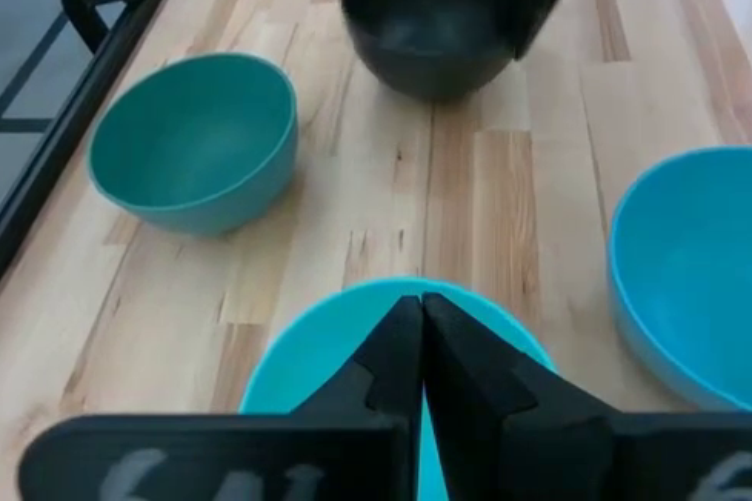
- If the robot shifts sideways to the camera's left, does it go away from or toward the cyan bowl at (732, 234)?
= away from
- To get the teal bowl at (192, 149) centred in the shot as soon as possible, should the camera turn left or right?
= left
